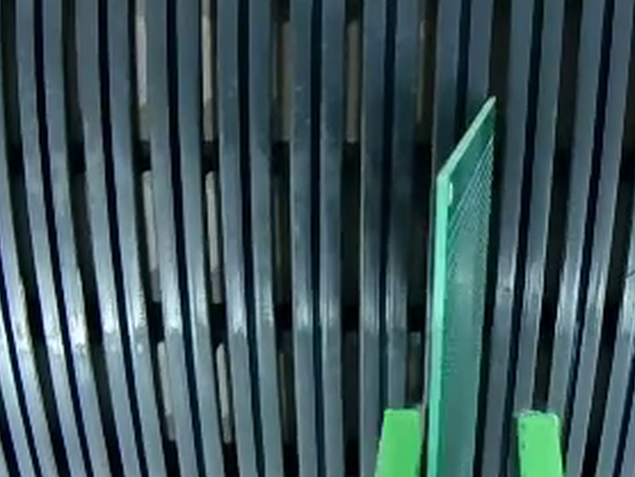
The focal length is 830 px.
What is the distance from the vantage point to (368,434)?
20.4 cm

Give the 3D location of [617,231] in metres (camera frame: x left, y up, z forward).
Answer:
(-0.071, 0.002, 0.186)

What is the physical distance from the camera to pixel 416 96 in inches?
7.06

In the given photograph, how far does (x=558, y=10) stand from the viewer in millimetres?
167

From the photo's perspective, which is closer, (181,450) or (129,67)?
(129,67)

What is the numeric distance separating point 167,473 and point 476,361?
88 mm

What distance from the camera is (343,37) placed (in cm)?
17.4

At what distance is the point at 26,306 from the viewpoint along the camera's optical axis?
198mm

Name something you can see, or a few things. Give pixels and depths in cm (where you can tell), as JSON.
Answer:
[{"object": "thin green BCB", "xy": [462, 311]}, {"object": "black ribbed rack", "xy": [71, 265], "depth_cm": 19.3}]

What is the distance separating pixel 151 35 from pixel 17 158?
4.6cm

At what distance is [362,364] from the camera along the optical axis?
0.645 feet

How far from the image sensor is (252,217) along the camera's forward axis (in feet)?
0.625

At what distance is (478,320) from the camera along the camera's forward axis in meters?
0.191

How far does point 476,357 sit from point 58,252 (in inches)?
4.15

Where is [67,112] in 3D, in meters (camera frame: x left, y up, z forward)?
(0.059, 0.029, 0.183)

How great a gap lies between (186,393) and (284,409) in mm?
26

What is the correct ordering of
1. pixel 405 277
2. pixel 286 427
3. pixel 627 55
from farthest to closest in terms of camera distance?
pixel 286 427 > pixel 405 277 > pixel 627 55

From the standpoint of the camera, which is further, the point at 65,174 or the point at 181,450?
the point at 181,450
